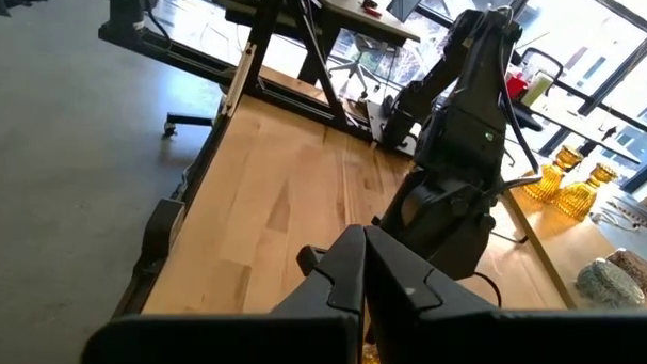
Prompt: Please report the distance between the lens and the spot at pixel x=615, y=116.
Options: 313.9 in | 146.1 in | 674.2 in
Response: 146.1 in

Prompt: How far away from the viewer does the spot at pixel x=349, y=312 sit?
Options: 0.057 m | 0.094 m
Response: 0.057 m

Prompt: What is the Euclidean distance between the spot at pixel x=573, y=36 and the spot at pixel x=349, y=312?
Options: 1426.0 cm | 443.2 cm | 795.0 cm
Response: 443.2 cm

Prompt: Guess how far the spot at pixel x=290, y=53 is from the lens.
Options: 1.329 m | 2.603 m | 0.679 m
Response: 2.603 m

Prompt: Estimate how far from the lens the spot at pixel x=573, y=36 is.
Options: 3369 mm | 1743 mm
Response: 3369 mm

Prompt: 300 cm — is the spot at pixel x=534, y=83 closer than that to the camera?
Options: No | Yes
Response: Yes

